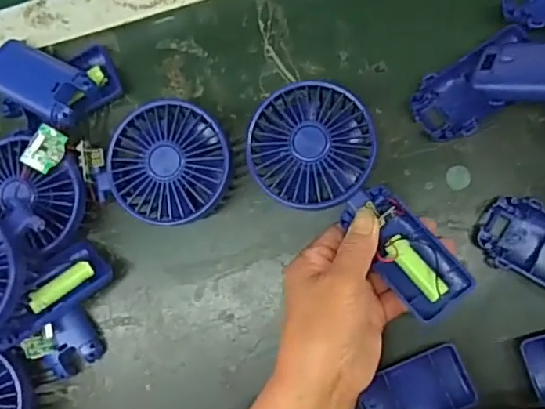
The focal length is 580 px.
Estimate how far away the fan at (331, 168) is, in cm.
39.3
